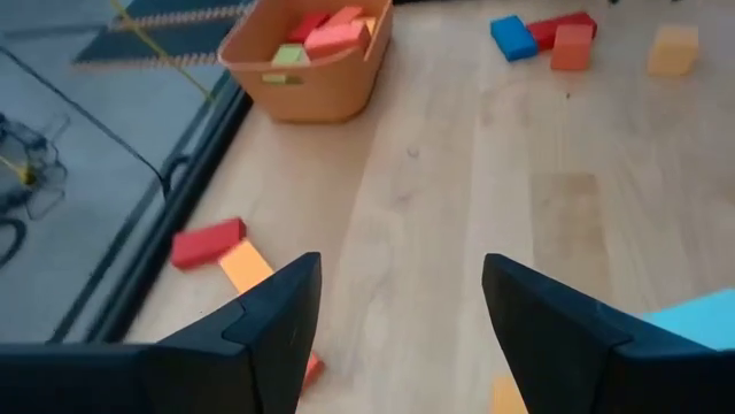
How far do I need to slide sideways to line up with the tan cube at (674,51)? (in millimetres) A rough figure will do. right by 244 mm
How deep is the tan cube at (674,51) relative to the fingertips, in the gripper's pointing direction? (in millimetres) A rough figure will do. 239 mm
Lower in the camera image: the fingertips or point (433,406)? point (433,406)
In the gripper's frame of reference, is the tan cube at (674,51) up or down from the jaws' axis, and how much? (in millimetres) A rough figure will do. up by 75 mm
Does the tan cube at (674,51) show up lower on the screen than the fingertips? no
